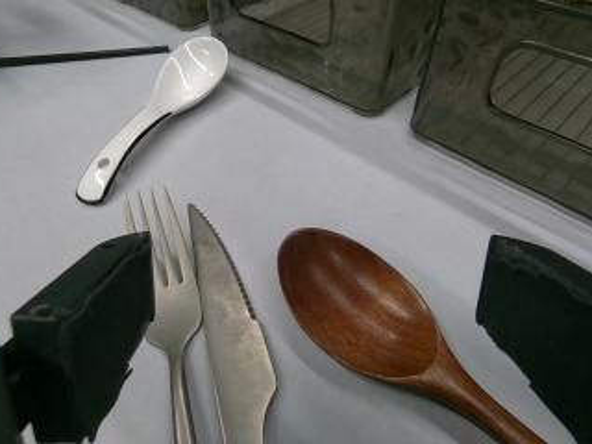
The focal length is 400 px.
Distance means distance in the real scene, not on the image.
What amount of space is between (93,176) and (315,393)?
14.3 cm

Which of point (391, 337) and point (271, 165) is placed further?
point (271, 165)

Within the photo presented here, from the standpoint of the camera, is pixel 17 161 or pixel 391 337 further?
pixel 17 161

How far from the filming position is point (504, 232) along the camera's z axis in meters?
0.178

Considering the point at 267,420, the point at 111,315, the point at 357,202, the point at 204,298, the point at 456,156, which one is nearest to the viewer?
the point at 111,315

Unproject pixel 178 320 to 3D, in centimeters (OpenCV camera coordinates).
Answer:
(-4.4, 3.7, 14.7)

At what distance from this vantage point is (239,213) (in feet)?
0.608

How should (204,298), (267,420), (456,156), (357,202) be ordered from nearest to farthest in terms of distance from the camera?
(267,420)
(204,298)
(357,202)
(456,156)

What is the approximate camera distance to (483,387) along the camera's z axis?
0.135 metres

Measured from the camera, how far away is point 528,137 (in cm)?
17.8

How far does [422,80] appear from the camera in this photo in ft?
0.650

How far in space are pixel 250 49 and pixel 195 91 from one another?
59 mm

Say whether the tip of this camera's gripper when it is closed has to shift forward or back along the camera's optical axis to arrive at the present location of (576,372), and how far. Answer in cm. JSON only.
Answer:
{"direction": "back", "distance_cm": 4.2}

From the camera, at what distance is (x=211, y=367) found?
5.39 inches

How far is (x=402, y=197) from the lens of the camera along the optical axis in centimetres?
19.2

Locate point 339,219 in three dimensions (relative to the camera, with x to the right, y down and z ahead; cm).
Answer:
(1.9, -0.1, 18.3)

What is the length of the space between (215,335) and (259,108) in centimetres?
14.7

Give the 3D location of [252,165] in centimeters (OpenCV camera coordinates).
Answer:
(-2.3, -2.9, 20.7)

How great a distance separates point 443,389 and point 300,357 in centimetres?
4.6

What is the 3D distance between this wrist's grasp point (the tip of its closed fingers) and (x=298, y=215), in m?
0.072

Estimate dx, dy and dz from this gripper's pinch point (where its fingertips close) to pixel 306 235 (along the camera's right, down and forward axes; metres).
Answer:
(0.001, -0.001, 0.041)

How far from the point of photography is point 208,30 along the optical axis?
0.316 meters

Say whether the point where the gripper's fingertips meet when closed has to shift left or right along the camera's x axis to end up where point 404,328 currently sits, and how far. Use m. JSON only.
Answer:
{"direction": "right", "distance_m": 0.033}

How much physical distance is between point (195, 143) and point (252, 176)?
0.044 meters

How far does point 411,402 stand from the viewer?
131 mm

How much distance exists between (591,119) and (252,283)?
19.9 cm
